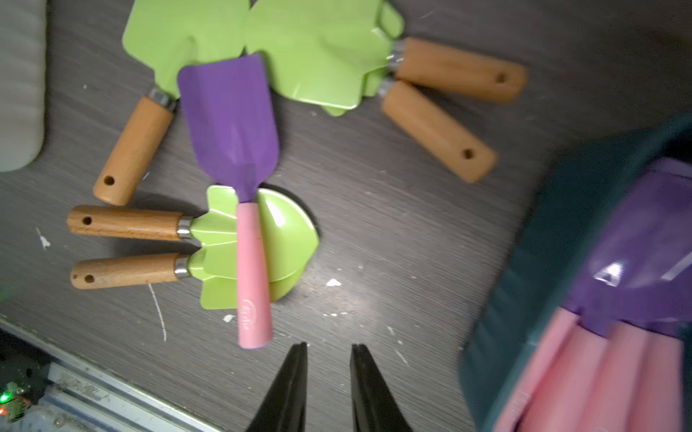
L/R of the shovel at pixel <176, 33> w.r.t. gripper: Left.
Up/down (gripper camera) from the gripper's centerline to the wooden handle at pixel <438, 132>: Up.
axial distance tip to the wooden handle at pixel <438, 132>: 3.8 in.
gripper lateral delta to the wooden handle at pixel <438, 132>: 2.5 in right.
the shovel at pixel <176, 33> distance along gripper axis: 6.1 in.
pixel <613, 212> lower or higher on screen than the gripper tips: Higher.
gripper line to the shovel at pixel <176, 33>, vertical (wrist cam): 4.8 in up.
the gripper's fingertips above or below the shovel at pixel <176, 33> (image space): Below.
